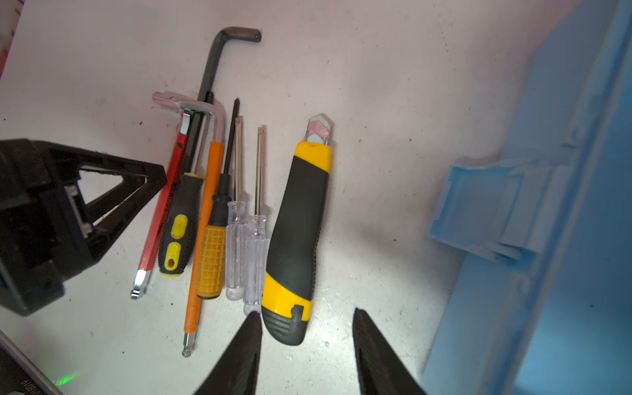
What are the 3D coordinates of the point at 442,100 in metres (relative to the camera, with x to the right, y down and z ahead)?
(0.101, -0.065, 0.160)

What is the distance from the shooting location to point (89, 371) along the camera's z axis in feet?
0.752

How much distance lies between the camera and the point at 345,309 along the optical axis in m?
0.169

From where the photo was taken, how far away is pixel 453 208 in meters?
0.141

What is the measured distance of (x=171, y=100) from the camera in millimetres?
207

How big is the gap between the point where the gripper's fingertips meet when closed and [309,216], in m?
0.080

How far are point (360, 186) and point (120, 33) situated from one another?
0.999 ft

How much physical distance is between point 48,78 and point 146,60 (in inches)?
6.12

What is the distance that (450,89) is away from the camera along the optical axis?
15.9cm

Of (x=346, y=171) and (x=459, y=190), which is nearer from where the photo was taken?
(x=459, y=190)

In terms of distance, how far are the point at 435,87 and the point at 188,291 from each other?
252mm

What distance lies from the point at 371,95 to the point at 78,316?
0.360 m

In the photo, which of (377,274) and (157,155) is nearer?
(377,274)

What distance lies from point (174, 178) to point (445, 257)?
232mm

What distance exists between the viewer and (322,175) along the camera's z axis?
166 millimetres

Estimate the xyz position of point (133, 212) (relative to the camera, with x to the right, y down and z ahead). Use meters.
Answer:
(-0.122, 0.010, 0.159)

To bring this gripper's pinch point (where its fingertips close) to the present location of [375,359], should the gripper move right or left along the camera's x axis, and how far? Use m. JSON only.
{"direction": "right", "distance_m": 0.023}

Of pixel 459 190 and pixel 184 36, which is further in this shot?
pixel 184 36

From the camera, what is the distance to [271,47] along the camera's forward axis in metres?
0.197

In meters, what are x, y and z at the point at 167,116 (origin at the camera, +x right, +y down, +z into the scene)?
(-0.137, -0.076, 0.223)

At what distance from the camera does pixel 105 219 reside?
5.73 inches

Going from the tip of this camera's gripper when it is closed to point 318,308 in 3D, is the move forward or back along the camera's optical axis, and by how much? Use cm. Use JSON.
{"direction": "forward", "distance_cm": 8.0}

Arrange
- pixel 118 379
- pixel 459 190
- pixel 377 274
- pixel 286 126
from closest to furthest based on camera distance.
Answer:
pixel 459 190 → pixel 377 274 → pixel 286 126 → pixel 118 379

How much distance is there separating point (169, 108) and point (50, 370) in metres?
0.301

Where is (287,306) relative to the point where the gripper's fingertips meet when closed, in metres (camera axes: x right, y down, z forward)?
(-0.010, 0.024, 0.067)

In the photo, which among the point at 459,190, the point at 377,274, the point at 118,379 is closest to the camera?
the point at 459,190

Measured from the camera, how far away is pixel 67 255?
0.118 metres
